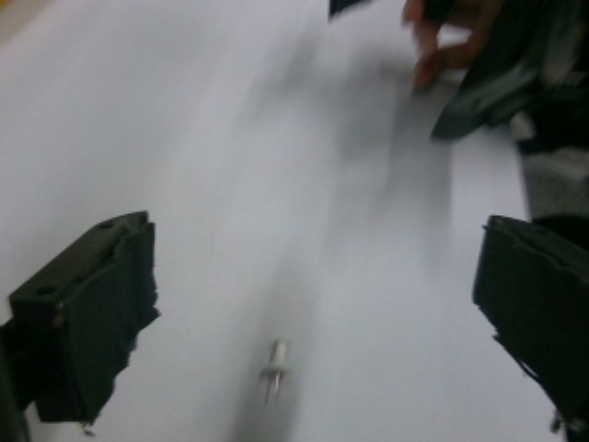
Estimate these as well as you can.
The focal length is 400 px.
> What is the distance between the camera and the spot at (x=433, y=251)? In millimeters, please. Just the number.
210
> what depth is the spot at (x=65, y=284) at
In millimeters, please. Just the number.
65
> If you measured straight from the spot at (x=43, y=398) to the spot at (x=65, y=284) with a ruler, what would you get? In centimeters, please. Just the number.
2
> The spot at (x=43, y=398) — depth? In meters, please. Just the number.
0.06
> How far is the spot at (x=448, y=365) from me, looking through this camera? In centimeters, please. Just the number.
18
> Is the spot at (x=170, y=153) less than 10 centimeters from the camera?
No.
